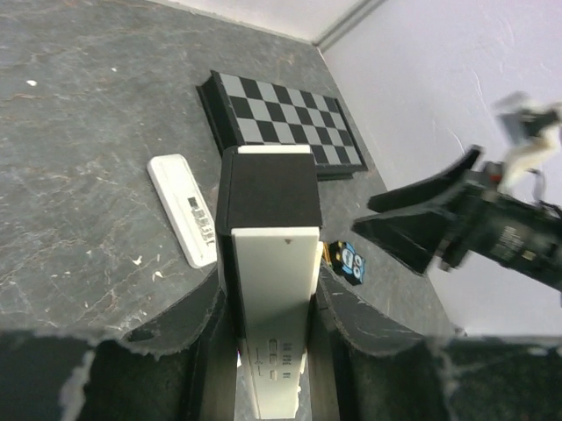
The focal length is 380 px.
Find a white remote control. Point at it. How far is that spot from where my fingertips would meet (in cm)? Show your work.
Where the fingertips would meet: pixel (273, 259), depth ≈ 14.9 cm
White remote control: pixel (172, 177), depth ≈ 41.8 cm
Forward = object depth − fingertip depth = 41.8 − 14.9 = 26.9 cm
Right of the fingertips ≈ -11.4 cm
Down from the fingertips ≈ -5.6 cm
Total distance = √(forward² + right² + down²) = √(26.9² + (-11.4)² + (-5.6)²) = 29.7 cm
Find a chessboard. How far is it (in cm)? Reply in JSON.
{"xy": [262, 113], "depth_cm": 55.0}
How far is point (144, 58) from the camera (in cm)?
48.4
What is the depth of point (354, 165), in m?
0.684
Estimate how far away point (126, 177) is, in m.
0.401
